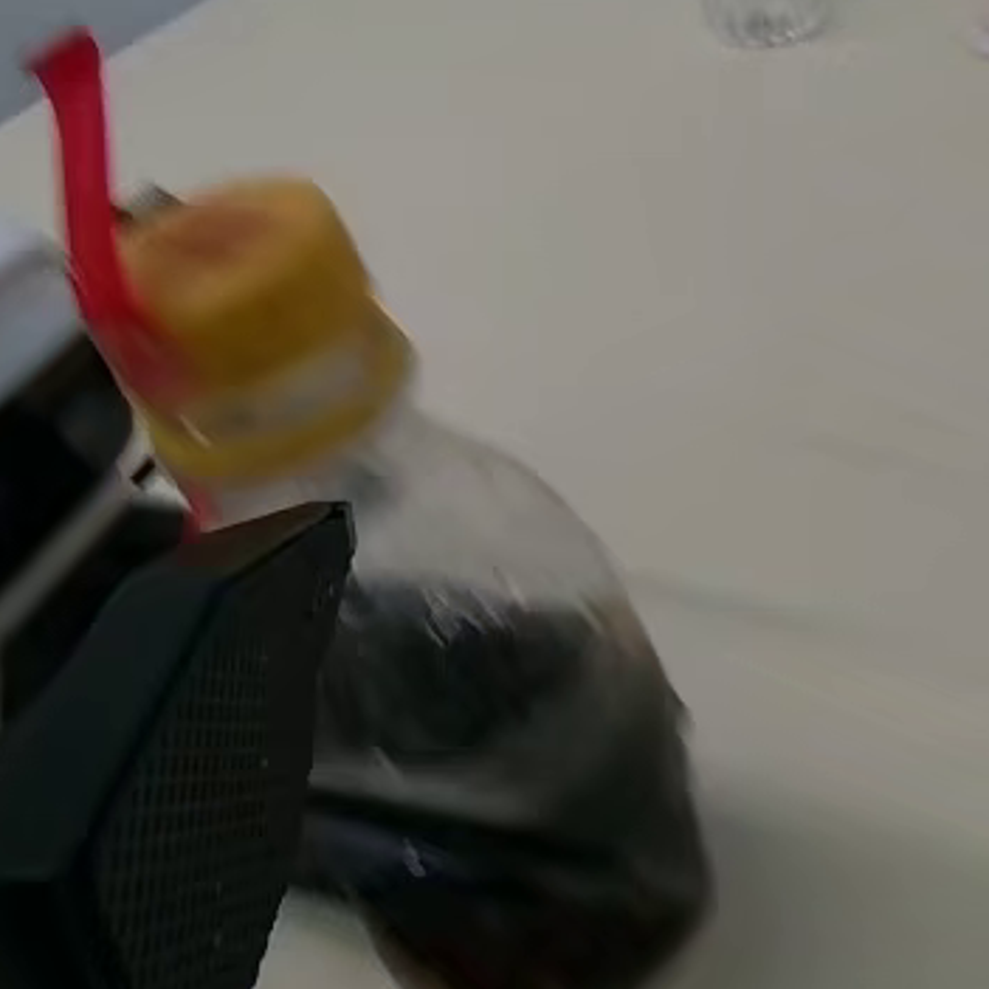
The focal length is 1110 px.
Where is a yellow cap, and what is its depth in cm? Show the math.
Pixel: (249, 277)
Endpoints: (189, 198), (310, 459)
Size in the image = sqrt((310 - 189)**2 + (459 - 198)**2) = 288 px
True size ~ 3.4 cm
Depth = focal length * true size / size in the image = 1110 * 3.4 / 288 = 13.1 cm
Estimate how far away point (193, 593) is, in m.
0.07
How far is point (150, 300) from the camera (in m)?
0.12
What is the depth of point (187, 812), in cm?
6.7
